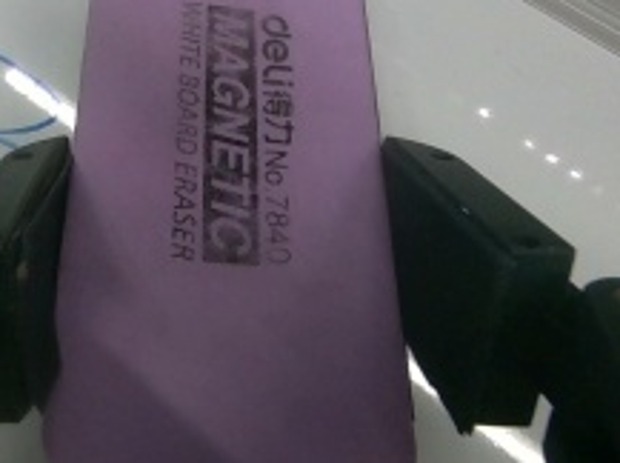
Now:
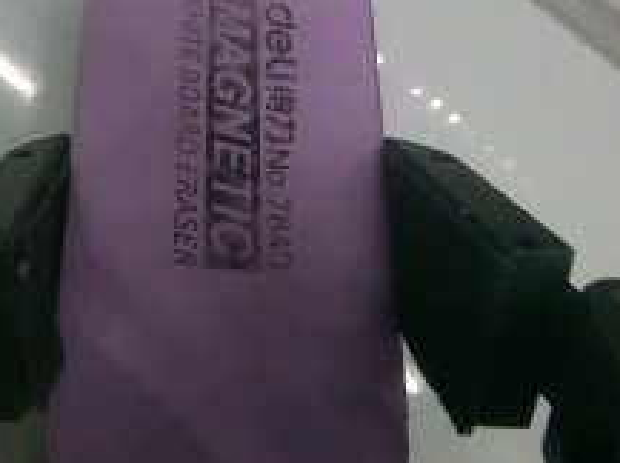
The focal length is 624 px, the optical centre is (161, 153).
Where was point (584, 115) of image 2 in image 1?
[555, 94]
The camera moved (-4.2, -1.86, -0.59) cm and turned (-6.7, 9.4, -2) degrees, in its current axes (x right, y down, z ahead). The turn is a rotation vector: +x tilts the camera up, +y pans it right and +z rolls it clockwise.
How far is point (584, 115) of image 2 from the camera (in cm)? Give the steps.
Same point in image 1: (555, 94)
Lens distortion: small
Without the rotation = (555, 94) rotated by (6.7, -9.4, 2) degrees = (432, 38)
Parallax in x = 432 - 584 = -152 px
Pixels from centre = 432 - 161 = 271 px
Depth = (focal length × move right - pixels from centre × move ahead) / parallax = (624 × (-4.2) - 271 × (-0.59)) / (-152) = (-2620.8 - (-159.89)) / (-152) = -2460.91 / (-152) = 16.2 cm
